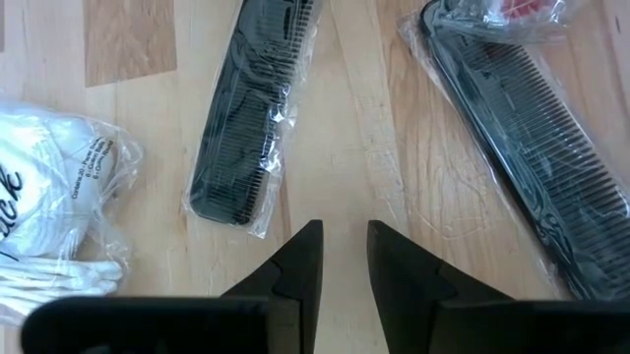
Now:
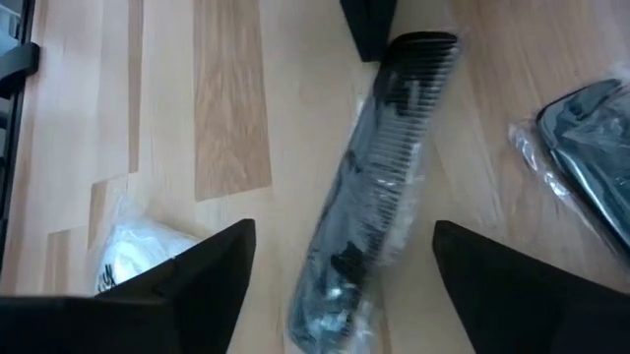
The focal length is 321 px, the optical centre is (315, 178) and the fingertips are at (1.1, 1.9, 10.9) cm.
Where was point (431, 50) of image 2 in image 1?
out of view
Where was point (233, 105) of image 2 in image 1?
out of view
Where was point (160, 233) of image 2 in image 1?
[42, 113]
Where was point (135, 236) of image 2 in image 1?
[9, 115]
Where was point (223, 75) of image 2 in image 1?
out of view
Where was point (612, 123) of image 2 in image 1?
[471, 8]
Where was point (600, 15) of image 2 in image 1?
out of view
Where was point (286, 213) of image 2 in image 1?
[192, 98]
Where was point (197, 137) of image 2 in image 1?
[87, 15]
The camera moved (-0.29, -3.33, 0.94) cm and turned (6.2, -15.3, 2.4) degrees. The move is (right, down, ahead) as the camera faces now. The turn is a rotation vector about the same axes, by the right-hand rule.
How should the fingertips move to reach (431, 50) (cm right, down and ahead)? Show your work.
Match in image 1: out of view, so can't triangulate
Depth ≈ 11.6 cm
Right of the camera = (x - centre x) × depth / focal length = (431 - 315) × 11.6 / 321 = 4.2 cm
Down from the camera = (y - centre y) × depth / focal length = (50 - 178) × 11.6 / 321 = -4.6 cm
Offset = (right, down, depth) - fingertips = (4.2, -4.6, 11.6) - (1.1, 1.9, 10.9) = (3.1, -6.5, 0.7) cm
Between the fingers? no
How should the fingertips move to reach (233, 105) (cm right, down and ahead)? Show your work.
Match in image 1: out of view, so can't triangulate
Depth ≈ 16.3 cm
Right of the camera = (x - centre x) × depth / focal length = (233 - 315) × 16.3 / 321 = -4.2 cm
Down from the camera = (y - centre y) × depth / focal length = (105 - 178) × 16.3 / 321 = -3.7 cm
Offset = (right, down, depth) - fingertips = (-4.2, -3.7, 16.3) - (1.1, 1.9, 10.9) = (-5.3, -5.6, 5.4) cm
Between the fingers? no
